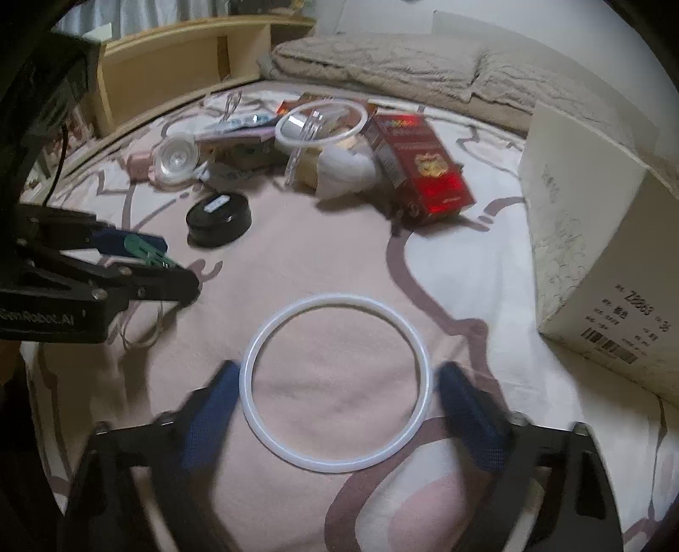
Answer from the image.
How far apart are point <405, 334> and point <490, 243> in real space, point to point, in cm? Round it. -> 10
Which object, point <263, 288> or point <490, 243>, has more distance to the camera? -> point <490, 243>
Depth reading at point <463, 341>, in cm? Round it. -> 11
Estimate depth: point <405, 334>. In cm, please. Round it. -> 12
